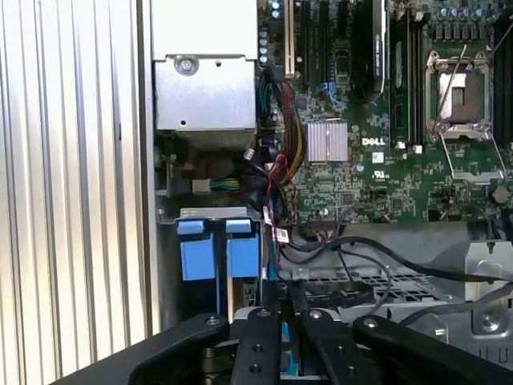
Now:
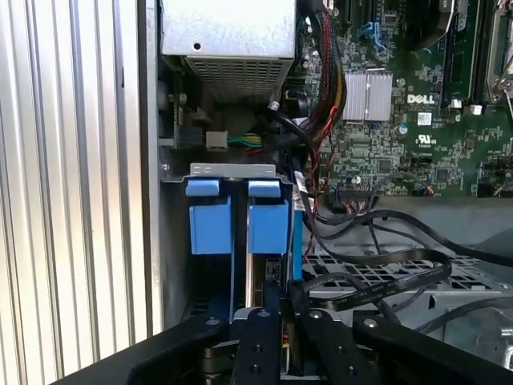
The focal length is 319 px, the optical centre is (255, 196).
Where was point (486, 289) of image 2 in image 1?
[435, 300]
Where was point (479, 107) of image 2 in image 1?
[420, 147]
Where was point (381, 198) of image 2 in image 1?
[347, 226]
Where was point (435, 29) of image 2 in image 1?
[373, 91]
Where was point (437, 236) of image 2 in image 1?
[397, 257]
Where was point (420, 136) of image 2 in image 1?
[375, 172]
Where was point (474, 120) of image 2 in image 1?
[419, 157]
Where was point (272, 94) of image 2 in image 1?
[247, 144]
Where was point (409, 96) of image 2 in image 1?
[364, 139]
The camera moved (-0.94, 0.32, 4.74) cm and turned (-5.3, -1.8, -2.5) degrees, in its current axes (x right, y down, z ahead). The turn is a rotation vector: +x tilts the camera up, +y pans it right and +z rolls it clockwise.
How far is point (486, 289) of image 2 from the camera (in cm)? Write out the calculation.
In image 1: (435, 300)
Lens distortion: small
Corrected for the turn = (435, 300) rotated by (5.3, 1.8, 2.5) degrees = (439, 278)
Disparity in x = 439 - 486 = -47 px
Pixels from centre = 439 - 255 = 184 px
Depth = (focal length * move right - pixels from centre * move ahead) / disparity = (319 * (-0.94) - 184 * 4.74) / (-47) = (-299.86 - 872.16) / (-47) = -1172.02 / (-47) = 24.9 cm
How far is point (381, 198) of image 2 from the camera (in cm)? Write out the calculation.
In image 1: (347, 226)
Lens distortion: small
Corrected for the turn = (347, 226) rotated by (5.3, 1.8, 2.5) degrees = (357, 201)
Disparity in x = 357 - 381 = -24 px
Pixels from centre = 357 - 255 = 102 px
Depth = (focal length * move right - pixels from centre * move ahead) / disparity = (319 * (-0.94) - 102 * 4.74) / (-24) = (-299.86 - 483.48) / (-24) = -783.34 / (-24) = 32.6 cm
